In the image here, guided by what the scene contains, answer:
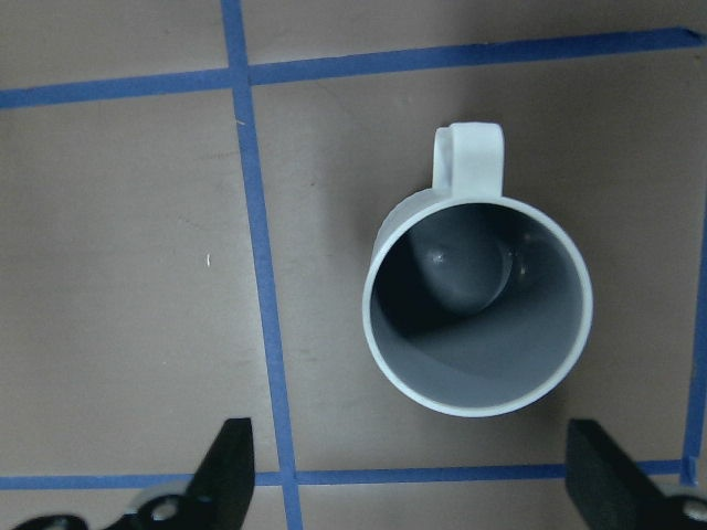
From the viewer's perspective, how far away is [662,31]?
0.245 meters

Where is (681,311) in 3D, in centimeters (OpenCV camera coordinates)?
(17.8, 2.6, 28.1)

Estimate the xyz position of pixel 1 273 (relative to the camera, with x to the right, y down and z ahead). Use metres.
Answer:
(-0.202, 0.005, 0.288)

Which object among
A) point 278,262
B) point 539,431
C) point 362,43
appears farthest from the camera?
point 539,431

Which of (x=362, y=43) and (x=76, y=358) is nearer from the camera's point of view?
(x=362, y=43)

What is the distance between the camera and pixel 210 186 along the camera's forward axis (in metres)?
0.272

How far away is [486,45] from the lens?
0.249 metres

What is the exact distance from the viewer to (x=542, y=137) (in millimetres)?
259

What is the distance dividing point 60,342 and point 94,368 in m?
0.024

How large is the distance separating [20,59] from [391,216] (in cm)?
20.5

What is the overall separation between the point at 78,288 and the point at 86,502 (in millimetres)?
145

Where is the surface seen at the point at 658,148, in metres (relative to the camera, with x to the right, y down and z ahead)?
(0.152, -0.059, 0.259)

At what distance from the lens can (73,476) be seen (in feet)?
1.053

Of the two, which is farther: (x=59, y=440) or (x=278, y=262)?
(x=59, y=440)

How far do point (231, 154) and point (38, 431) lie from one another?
21.2 centimetres

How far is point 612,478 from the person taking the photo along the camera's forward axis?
0.388 ft

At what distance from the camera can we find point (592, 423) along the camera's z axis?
5.56 inches

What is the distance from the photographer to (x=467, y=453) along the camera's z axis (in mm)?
308

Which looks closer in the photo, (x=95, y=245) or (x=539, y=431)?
(x=95, y=245)

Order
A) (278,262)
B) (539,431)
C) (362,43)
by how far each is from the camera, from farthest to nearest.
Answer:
(539,431)
(278,262)
(362,43)

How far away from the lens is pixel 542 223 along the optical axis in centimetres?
20.1

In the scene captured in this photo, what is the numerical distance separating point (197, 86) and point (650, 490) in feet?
0.819

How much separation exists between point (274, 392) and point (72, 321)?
12.3 centimetres
